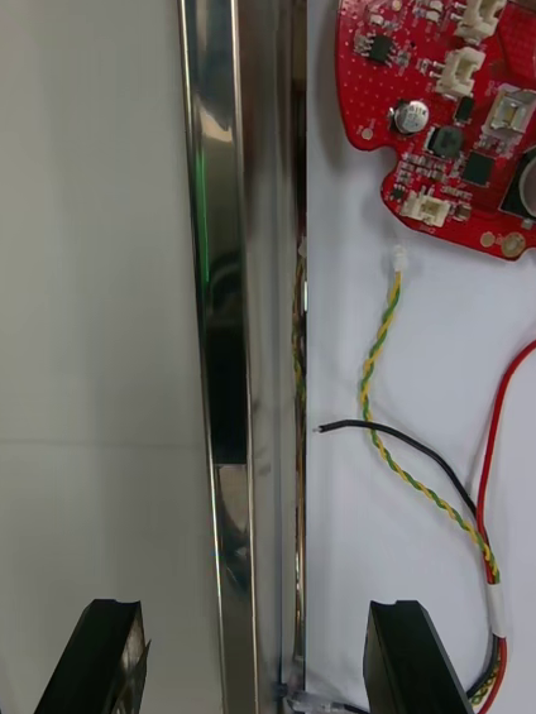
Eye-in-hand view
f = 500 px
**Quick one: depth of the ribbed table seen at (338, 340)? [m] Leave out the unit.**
No ribbed table in view.

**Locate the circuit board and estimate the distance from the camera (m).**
(432, 46), 0.108m

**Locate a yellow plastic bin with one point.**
No yellow plastic bin in this image.

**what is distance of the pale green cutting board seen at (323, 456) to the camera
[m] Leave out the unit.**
Not in view.

